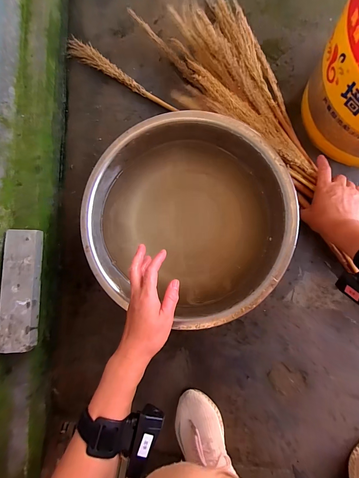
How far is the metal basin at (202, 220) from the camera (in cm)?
48.8
